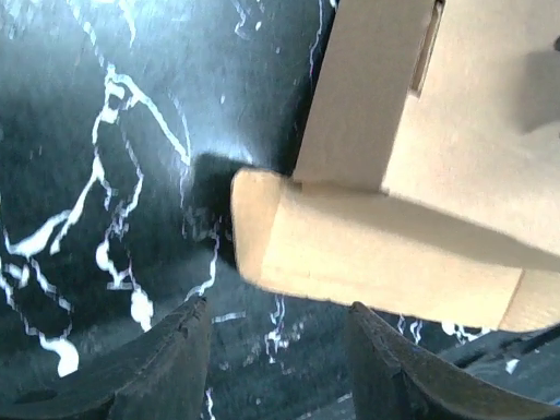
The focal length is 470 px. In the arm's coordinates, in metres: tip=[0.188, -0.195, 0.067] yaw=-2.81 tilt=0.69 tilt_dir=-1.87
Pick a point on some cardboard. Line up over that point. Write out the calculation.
Cardboard: at (443, 186)
Where the gripper would land: (219, 256)
Error right in the picture: about 0.056 m
Error up in the picture: about 0.037 m
Picture right, in the arm's axes = (cos(yaw), sin(yaw)) = (cos(-2.81), sin(-2.81)) = (-0.946, -0.326)
Picture up, in the arm's axes = (-sin(yaw), cos(yaw)) = (0.326, -0.946)
Move = error right * picture right + error up * picture up = 0.056 * (-0.946, -0.326) + 0.037 * (0.326, -0.946) = (-0.041, -0.053) m
Goal = tip + move = (0.188, -0.195) + (-0.041, -0.053) = (0.147, -0.248) m
Length of the move = sqrt((-0.041)^2 + (-0.053)^2) = 0.067 m
Lined up before the move (within 0.02 m)? 0.067 >= 0.02, so no
